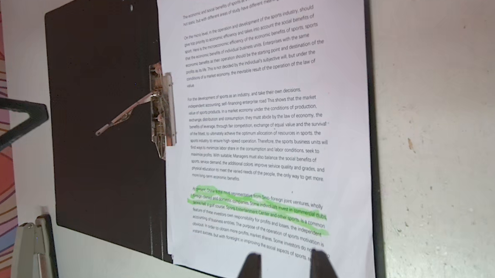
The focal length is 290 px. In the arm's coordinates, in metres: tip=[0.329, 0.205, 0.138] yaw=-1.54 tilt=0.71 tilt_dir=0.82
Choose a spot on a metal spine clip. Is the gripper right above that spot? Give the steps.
Metal spine clip: at (160, 112)
Going straight down, the gripper lands at: (371, 183)
Error right in the image ≈ -0.223 m
Error up in the image ≈ 0.047 m
Image right, in the arm's axes = (cos(yaw), sin(yaw)) = (cos(-1.54), sin(-1.54)) = (0.031, -1.000)
Image up, in the arm's axes = (-sin(yaw), cos(yaw)) = (1.000, 0.031)
Move = error right × image right + error up × image up = -0.223 × (0.031, -1.000) + 0.047 × (1.000, 0.031) = (0.040, 0.224) m
Target = tip + move = (0.329, 0.205) + (0.040, 0.224) = (0.369, 0.429) m
Length of the move = √(0.040² + 0.224²) = 0.228 m
Lined up (within 0.02 m)? 0.228 ≥ 0.02, so no
